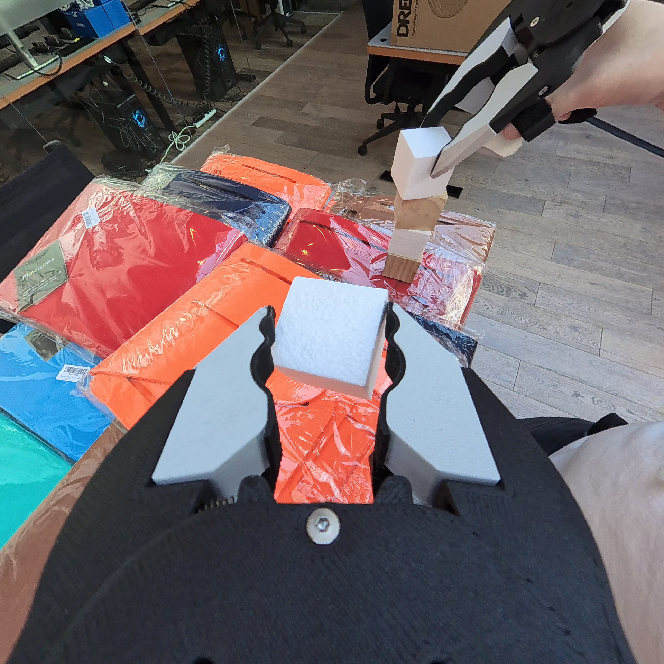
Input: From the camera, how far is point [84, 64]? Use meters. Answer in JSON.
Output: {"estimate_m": 1.776}
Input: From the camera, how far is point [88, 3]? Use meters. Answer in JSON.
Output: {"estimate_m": 1.702}
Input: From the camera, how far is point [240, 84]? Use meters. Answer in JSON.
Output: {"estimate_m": 2.924}
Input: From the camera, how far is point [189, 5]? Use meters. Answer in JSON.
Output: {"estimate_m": 2.080}
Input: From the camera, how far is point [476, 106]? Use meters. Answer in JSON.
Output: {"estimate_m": 0.288}
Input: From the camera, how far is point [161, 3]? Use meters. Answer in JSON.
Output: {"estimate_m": 2.076}
